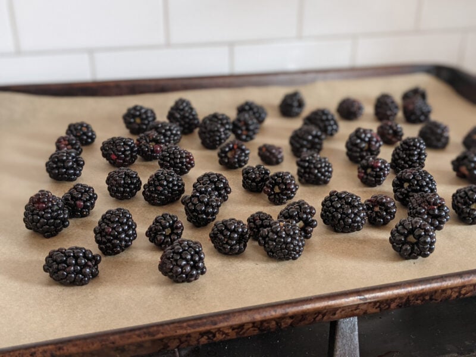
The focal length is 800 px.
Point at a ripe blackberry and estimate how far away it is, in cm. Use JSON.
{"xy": [72, 265], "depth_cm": 35.8}
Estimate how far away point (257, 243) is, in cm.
39.3
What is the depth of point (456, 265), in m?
0.38
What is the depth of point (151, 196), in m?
0.42
